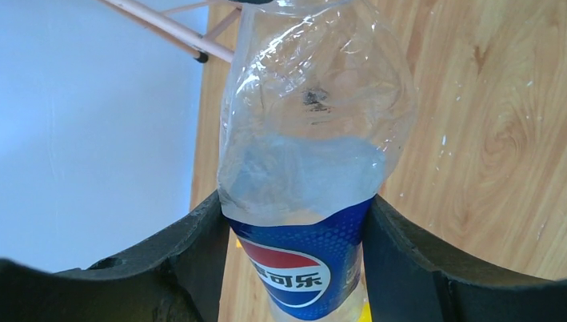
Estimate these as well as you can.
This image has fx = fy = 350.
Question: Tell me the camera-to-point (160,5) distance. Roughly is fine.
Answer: 23 inches

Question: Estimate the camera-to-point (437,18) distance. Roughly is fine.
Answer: 12 inches

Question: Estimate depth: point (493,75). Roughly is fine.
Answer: 10 inches

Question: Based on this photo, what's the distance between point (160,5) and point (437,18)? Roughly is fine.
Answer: 19 inches

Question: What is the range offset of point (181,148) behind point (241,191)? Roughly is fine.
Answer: 24 inches

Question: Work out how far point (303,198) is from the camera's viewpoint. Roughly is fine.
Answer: 4 inches

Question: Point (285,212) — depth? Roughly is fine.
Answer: 4 inches

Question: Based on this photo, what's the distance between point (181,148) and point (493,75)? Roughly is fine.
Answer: 23 inches

